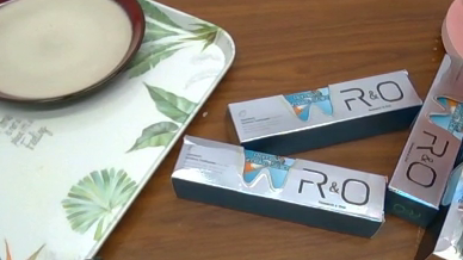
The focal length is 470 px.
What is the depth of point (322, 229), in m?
0.429
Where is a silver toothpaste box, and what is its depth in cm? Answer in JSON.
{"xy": [333, 198], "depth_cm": 40.0}
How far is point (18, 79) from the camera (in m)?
0.478
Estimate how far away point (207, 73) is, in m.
0.508
